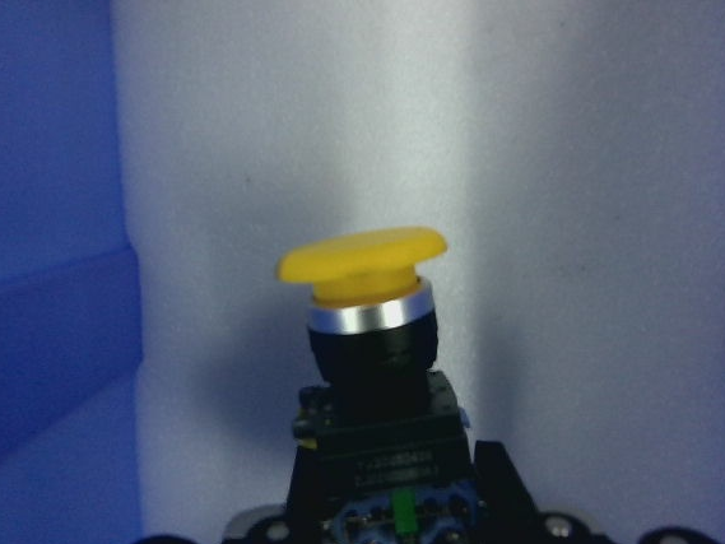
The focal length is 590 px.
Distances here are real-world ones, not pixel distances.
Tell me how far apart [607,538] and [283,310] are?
0.098 meters

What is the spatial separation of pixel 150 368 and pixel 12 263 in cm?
6.5

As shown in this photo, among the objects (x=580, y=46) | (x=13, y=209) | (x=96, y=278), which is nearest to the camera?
(x=13, y=209)

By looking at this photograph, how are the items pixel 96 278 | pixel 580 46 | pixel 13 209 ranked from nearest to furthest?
pixel 13 209, pixel 96 278, pixel 580 46

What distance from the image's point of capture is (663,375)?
0.569 feet

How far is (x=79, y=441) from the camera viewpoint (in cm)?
13.9

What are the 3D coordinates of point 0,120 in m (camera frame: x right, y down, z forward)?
(-0.068, -0.029, 0.110)

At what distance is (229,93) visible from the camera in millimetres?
162

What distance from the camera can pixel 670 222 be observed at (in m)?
0.168

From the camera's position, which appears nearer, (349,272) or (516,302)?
(349,272)

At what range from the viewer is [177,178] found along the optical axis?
0.539ft

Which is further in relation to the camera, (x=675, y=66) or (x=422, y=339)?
(x=675, y=66)

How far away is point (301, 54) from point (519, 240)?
0.080 metres

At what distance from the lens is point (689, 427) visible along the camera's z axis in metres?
0.175

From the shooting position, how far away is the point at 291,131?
6.45 inches

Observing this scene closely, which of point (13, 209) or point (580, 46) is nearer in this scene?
point (13, 209)

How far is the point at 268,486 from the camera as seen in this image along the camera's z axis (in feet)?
0.575

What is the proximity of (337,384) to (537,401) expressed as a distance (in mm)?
72

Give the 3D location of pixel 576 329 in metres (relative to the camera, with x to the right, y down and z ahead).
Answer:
(0.062, 0.017, 0.172)

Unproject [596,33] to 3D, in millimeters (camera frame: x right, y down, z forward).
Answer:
(64, -65, 162)

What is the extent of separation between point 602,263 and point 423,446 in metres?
0.081

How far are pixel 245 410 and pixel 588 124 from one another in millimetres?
127

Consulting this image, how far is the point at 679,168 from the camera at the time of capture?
166 millimetres
